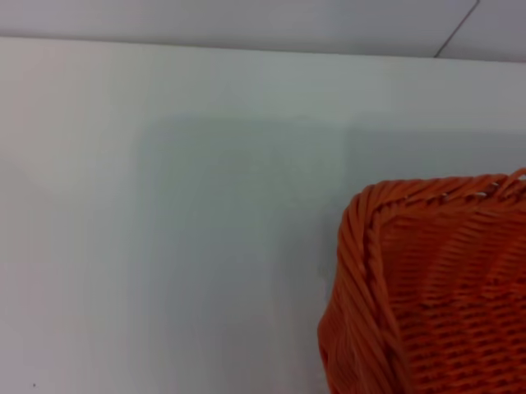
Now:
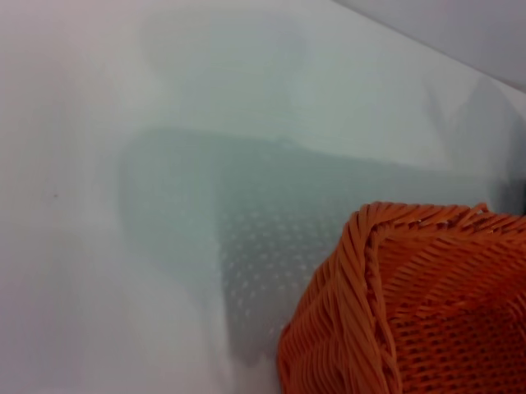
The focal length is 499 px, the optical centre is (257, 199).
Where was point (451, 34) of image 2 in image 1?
out of view
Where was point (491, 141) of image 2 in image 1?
out of view
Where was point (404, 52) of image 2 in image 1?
out of view
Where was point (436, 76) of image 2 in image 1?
out of view
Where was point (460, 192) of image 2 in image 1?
out of view
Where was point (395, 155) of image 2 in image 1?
out of view
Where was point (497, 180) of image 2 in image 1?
out of view
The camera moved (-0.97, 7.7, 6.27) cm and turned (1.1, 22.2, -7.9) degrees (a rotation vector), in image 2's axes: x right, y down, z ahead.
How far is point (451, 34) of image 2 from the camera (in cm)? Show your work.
Match in image 1: out of view, so can't triangulate
Depth: about 48.3 cm
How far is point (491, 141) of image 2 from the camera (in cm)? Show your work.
Match in image 1: out of view, so can't triangulate
Depth: about 50.7 cm
